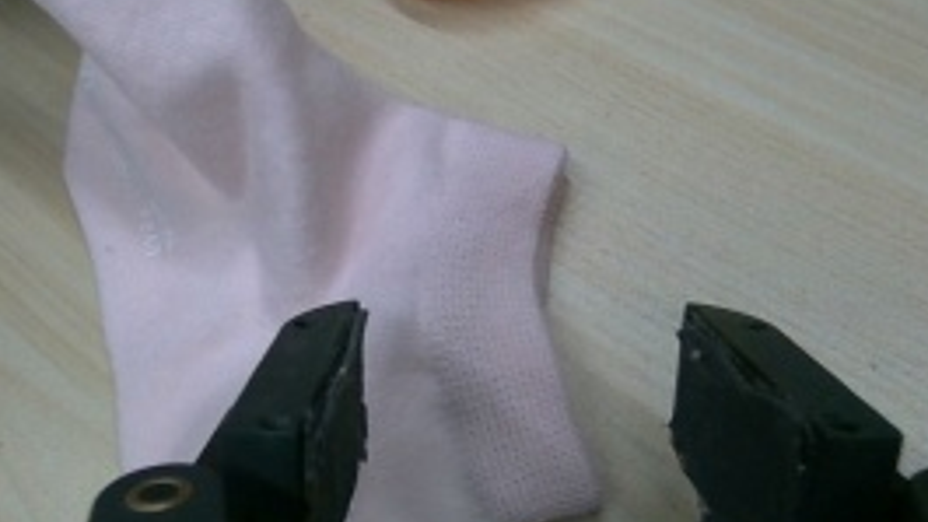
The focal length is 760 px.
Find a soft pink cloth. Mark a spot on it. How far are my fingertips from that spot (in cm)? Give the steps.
Where the fingertips would meet: at (514, 359), depth ≈ 11.2 cm
Soft pink cloth: at (281, 194), depth ≈ 13.3 cm
Forward = object depth - fingertip depth = 13.3 - 11.2 = 2.1 cm
Right of the fingertips ≈ -3.9 cm
Down from the fingertips ≈ -2.8 cm
Total distance = √(forward² + right² + down²) = √(2.1² + (-3.9)² + (-2.8)²) = 5.2 cm
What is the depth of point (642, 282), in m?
0.130
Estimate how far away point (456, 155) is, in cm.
14.1
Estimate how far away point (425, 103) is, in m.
0.152
